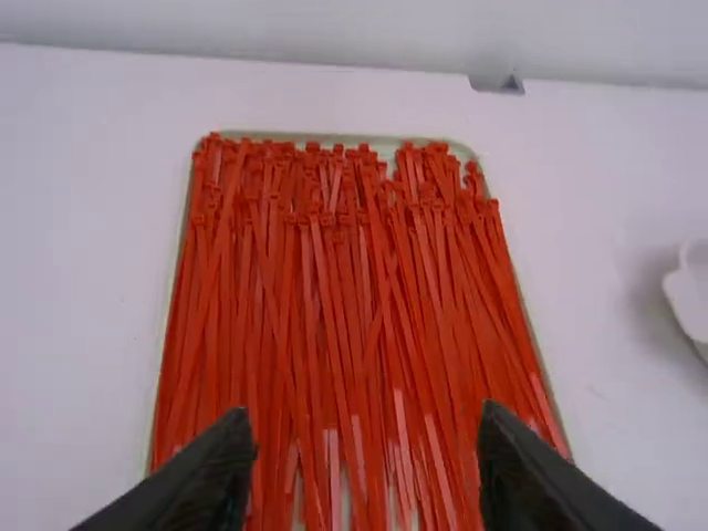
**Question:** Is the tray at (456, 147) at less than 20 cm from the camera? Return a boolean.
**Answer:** False

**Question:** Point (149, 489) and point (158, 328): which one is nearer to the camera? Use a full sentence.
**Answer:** Of point (149, 489) and point (158, 328), the lower depth value goes to point (149, 489).

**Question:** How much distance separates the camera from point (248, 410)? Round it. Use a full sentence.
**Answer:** Point (248, 410) lies at roughly 26 cm from the camera.

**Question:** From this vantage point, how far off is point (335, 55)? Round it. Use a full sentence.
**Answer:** Point (335, 55) lies at roughly 50 cm from the camera.

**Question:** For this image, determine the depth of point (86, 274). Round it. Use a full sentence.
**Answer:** From the lens, point (86, 274) is about 30 cm away.

